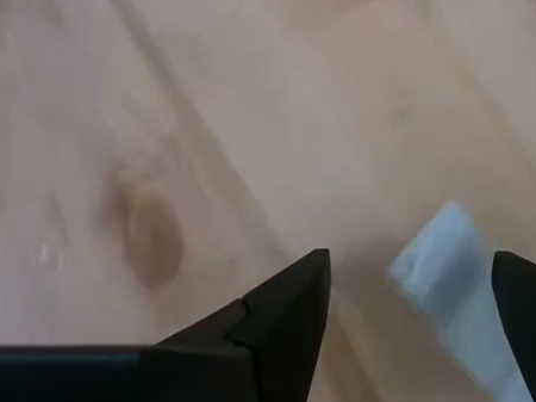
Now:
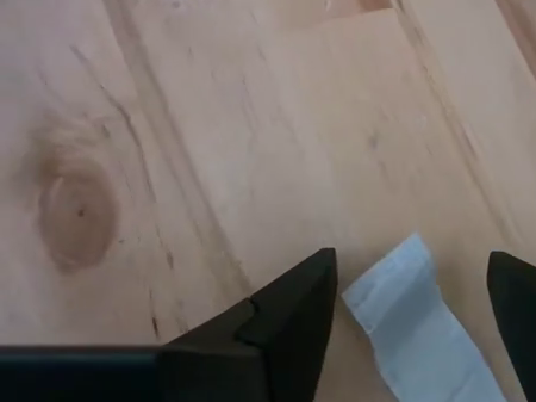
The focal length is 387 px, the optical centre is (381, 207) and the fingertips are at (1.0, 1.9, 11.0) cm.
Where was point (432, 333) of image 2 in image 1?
[481, 306]
